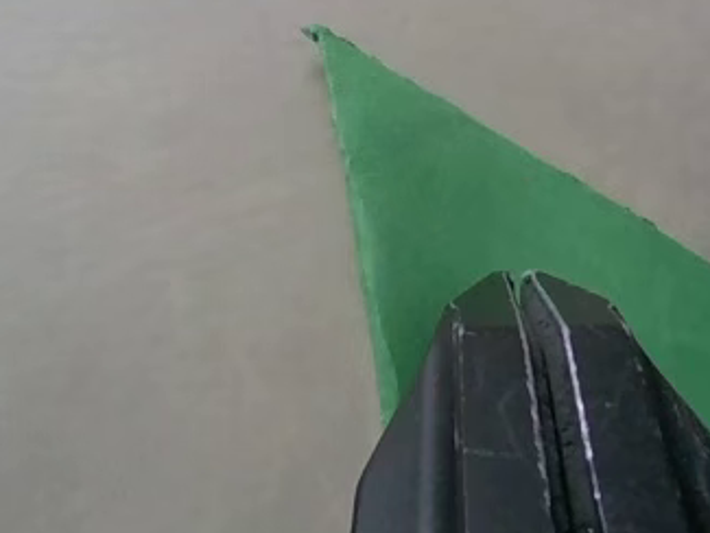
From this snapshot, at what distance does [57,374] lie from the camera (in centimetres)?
9.8

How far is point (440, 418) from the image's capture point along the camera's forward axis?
2.60 inches

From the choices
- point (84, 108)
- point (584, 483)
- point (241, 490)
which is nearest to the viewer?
point (584, 483)

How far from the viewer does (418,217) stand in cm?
11.0

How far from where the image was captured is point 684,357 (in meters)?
0.10

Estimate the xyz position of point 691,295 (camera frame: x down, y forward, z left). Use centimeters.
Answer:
(0.4, 10.9, -4.4)

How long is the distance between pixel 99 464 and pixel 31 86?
0.06 m

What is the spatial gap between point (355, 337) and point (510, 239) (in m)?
0.03

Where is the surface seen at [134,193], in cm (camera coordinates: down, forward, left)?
(-0.9, 11.2, 2.8)

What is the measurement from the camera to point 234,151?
11.6 cm

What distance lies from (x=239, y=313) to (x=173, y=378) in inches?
0.42

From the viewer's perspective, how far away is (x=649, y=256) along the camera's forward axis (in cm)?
11.3

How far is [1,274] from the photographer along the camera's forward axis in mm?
105

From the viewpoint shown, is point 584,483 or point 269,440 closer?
point 584,483

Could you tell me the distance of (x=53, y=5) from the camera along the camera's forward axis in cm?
13.3

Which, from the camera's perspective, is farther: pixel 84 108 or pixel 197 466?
pixel 84 108

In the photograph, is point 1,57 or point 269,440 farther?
point 1,57

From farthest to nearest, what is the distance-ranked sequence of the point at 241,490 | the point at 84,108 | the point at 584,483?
the point at 84,108 → the point at 241,490 → the point at 584,483

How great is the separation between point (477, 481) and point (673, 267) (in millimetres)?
63

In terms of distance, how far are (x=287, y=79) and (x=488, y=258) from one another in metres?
0.04

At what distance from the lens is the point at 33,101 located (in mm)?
121

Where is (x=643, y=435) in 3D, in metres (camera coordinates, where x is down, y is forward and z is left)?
(0.013, 0.063, -0.022)
